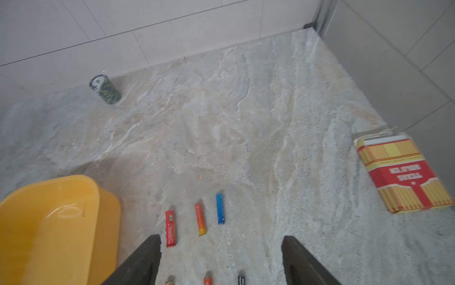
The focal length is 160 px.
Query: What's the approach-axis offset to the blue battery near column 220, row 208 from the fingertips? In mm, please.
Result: Still 122 millimetres.
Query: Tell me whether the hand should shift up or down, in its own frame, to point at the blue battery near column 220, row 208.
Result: In the gripper frame, pointing straight at the blue battery near column 220, row 208 requires the gripper to move down.
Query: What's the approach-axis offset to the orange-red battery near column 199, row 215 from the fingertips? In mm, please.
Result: Still 116 millimetres.
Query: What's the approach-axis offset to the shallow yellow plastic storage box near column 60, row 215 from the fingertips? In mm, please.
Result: Still 139 millimetres.
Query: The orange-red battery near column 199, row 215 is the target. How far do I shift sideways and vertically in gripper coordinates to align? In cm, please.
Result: The in-plane displacement from the gripper axis to the orange-red battery near column 199, row 215 amounts to 3 centimetres to the left and 10 centimetres down.
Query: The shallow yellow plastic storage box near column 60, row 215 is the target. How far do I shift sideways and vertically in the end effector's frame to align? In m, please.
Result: Go 0.28 metres to the left and 0.13 metres down.
